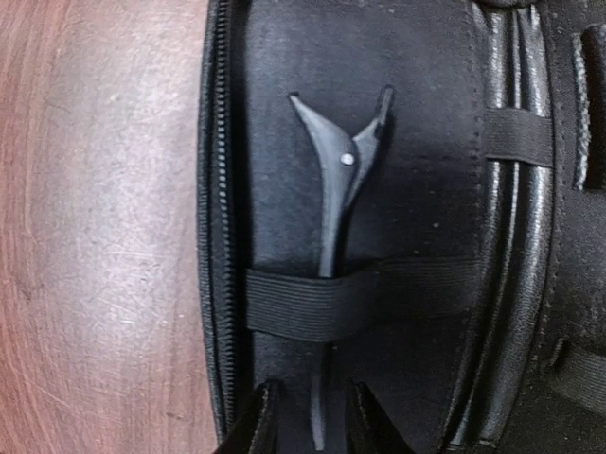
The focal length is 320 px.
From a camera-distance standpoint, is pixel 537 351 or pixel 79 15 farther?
pixel 537 351

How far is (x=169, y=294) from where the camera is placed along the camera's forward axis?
3.59 inches

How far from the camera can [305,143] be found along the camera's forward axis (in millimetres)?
88

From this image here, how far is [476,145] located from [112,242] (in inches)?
4.76

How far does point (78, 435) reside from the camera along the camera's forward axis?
0.093m

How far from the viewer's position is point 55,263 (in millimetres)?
84

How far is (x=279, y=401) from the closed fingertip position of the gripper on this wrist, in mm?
14

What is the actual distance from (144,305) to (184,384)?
3.1 centimetres

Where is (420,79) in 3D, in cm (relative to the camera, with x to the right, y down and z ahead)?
(3.5, -4.5, 8.8)

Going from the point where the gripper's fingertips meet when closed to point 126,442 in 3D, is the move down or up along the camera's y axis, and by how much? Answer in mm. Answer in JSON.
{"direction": "down", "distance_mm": 34}

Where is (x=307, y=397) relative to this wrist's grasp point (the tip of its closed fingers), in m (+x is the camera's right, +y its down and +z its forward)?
(-0.002, 0.004, 0.007)

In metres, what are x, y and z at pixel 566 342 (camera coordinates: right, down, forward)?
(0.105, 0.048, 0.094)

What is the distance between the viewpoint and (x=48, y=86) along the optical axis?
0.076 metres

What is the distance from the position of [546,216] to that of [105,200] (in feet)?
0.497

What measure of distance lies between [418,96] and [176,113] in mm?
72

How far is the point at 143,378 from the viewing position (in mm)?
93

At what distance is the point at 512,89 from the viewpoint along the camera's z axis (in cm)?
8.8

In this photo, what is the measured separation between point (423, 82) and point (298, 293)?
0.074m

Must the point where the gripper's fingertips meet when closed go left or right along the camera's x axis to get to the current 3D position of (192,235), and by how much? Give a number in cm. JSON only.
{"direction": "left", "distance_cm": 3.5}

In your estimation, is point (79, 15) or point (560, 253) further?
point (560, 253)

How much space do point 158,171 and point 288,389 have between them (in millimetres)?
81

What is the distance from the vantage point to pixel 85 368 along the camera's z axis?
0.295 ft

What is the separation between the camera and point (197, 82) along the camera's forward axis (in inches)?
3.32

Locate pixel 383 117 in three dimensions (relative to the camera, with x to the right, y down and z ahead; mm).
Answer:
(22, -31, 89)
